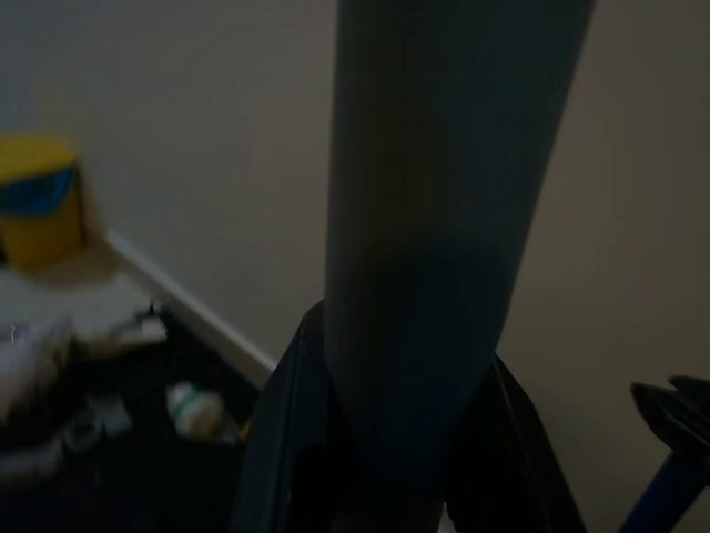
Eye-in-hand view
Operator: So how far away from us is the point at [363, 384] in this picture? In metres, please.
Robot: 0.062 m
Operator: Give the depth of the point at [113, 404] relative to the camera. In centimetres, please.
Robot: 79.2 cm
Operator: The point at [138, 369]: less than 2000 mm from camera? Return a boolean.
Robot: true
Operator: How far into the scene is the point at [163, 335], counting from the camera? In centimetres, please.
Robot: 90.7 cm
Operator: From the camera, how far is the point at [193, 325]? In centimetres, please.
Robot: 95.0 cm
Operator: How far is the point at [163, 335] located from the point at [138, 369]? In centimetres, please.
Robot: 7.9 cm
